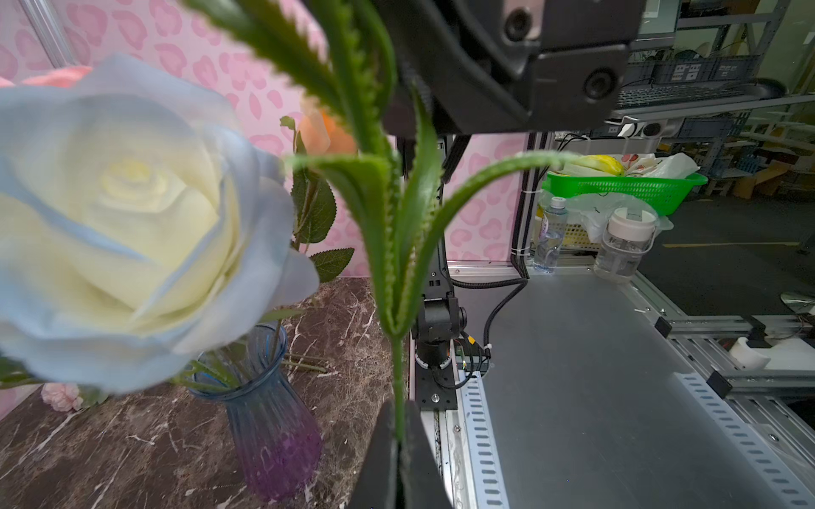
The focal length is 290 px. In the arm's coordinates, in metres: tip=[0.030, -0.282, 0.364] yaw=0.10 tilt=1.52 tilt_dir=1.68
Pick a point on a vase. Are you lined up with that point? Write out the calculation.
Vase: at (273, 425)
Going straight down, the gripper lands at: (398, 414)
Gap right in the image ~ -0.159 m
Gap up in the image ~ 0.139 m (measured in the arm's xy plane; from this camera angle, the point appears below the landing spot)
Image right, in the arm's axes = (cos(yaw), sin(yaw)) = (cos(0.10), sin(0.10)) = (0.995, 0.100)
Image up, in the arm's axes = (-sin(yaw), cos(yaw)) = (-0.100, 0.995)
Move = gap right * image right + gap up * image up = -0.159 * (0.995, 0.100) + 0.139 * (-0.100, 0.995) = (-0.172, 0.122) m
Target = tip + move = (0.030, -0.282) + (-0.172, 0.122) = (-0.142, -0.160) m
Distance to move = sqrt((-0.172)**2 + 0.122**2) = 0.211 m
Lined up (within 0.02 m)? 0.211 >= 0.02, so no
